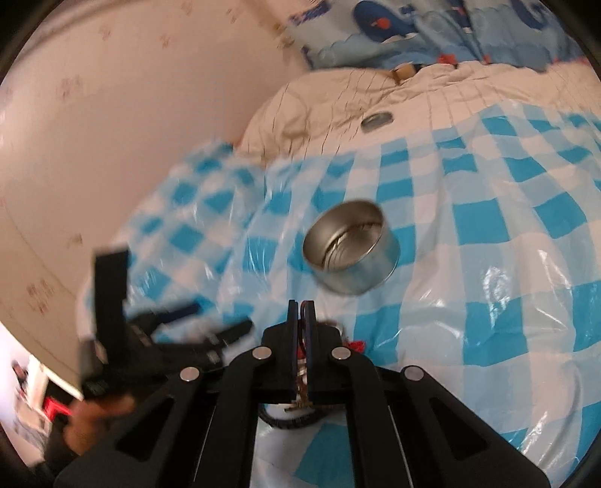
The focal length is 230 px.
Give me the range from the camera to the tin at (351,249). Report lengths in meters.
It's roughly 0.276 meters from the lens.
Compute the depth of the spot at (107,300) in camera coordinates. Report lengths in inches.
4.3 inches, roughly.
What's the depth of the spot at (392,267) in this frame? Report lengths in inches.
The camera is 8.9 inches from the spot at (392,267).
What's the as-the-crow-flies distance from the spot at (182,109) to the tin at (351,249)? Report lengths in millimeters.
I'd say 926 millimeters.
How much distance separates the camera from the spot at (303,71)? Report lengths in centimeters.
Depth: 89.1 centimeters.
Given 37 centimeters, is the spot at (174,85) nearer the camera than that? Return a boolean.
False
